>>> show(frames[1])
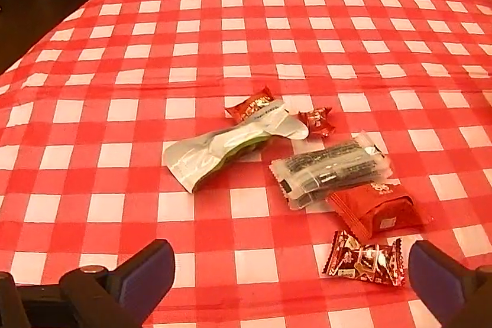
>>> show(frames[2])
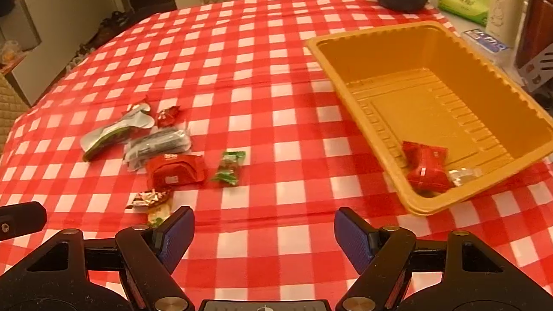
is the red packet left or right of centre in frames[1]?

right

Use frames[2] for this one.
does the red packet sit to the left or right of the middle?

left

